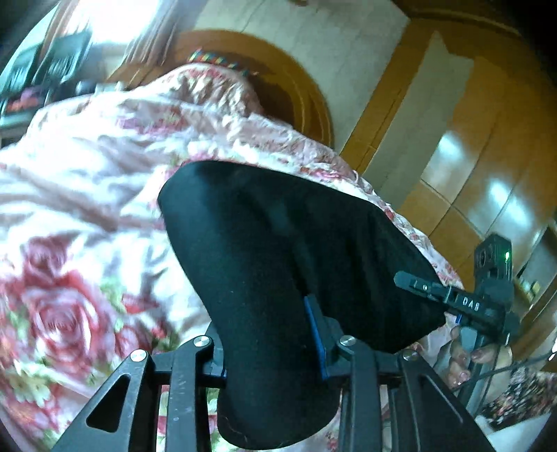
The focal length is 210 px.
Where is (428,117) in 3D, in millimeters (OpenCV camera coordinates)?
(1188, -971, 1122)

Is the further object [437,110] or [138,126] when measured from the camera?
[437,110]

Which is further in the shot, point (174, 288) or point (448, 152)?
point (448, 152)

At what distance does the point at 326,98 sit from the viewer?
5.638 ft

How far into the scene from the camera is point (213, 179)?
0.556 feet

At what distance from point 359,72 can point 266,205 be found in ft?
7.761

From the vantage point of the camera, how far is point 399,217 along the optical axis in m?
0.839

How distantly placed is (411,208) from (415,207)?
3.8 cm

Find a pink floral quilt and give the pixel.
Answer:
(87,167)

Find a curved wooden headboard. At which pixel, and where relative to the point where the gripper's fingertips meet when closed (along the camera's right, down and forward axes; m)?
[279,63], offset (0.038, -1.554, 1.211)

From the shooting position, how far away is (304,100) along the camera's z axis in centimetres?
165.2

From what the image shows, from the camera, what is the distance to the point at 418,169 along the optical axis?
1.324 metres

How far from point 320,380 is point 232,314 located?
0.049 m

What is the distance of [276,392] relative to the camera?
0.220 feet

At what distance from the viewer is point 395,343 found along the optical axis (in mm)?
163

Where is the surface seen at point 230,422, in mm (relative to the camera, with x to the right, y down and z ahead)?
(-18, 72, 63)

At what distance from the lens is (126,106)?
1.303 ft

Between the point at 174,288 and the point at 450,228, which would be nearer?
the point at 174,288

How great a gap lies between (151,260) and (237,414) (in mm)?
174
